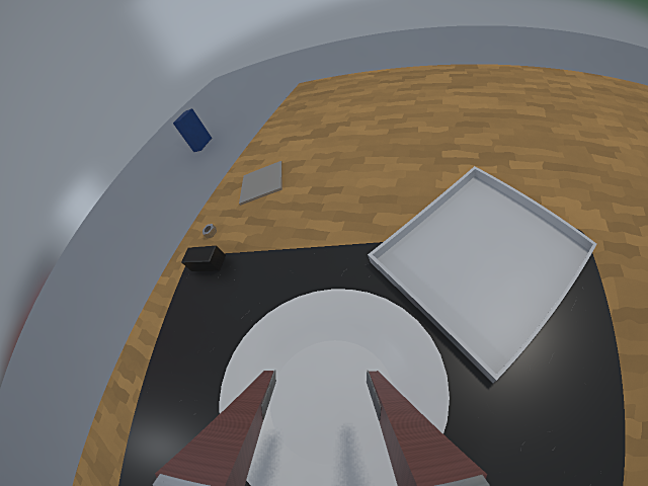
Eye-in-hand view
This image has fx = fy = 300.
[request] is the nut at column 209, row 231 further away than 60cm from cam
a) No
b) Yes
[reply] a)
[request] How far into the scene is the tile at column 261, row 182, counting from the camera?
a) 145.8cm
b) 45.1cm
c) 81.1cm
d) 262.2cm
[reply] b)
[request] Next, the distance between the tile at column 261, row 182 and the block at column 204, row 258.
a) 7.6cm
b) 15.9cm
[reply] b)
[request] The nut at column 209, row 231 is how far from the plate at column 331, row 387?
a) 17.5cm
b) 28.9cm
c) 47.7cm
[reply] b)
[request] Can you see whether the tray at column 485, row 267 or the block at column 204, row 258 is farther from the camera?
a) the block
b) the tray
[reply] a)
[request] If you measured straight from the surface at column 251, row 132 to the tray at column 485, row 267 with a ruler, what would you get?
a) 499.9cm
b) 915.1cm
c) 273.1cm
[reply] c)
